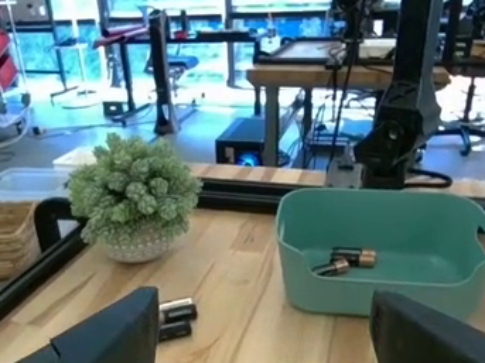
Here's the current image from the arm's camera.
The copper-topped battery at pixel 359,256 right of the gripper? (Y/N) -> Y
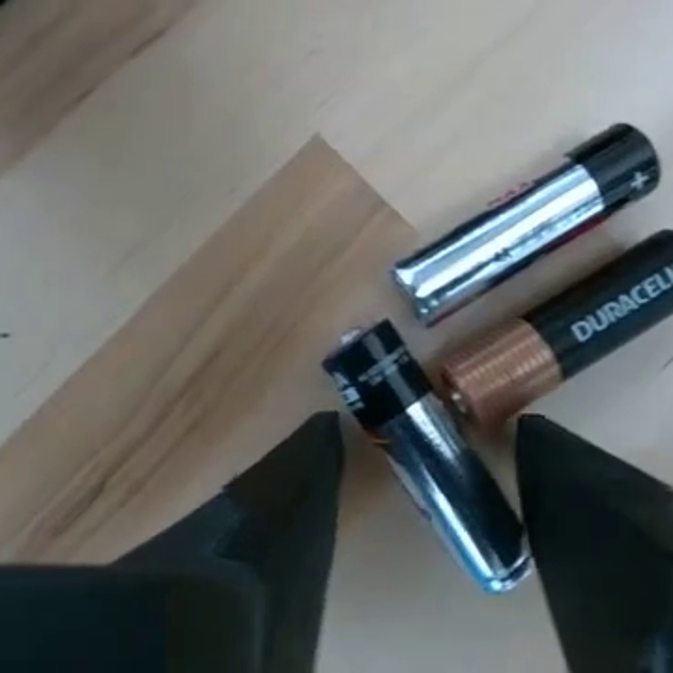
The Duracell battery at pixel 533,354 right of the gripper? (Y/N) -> Y
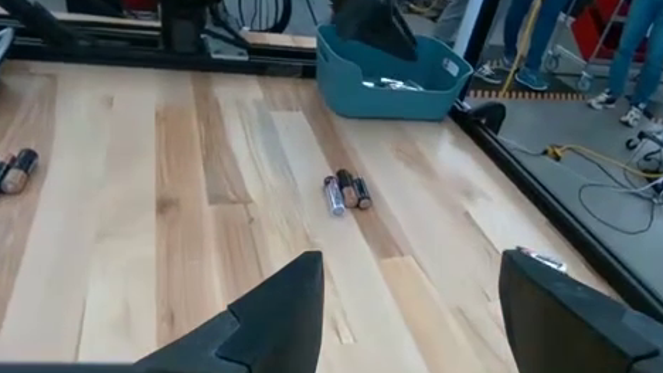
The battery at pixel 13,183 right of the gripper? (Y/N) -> N
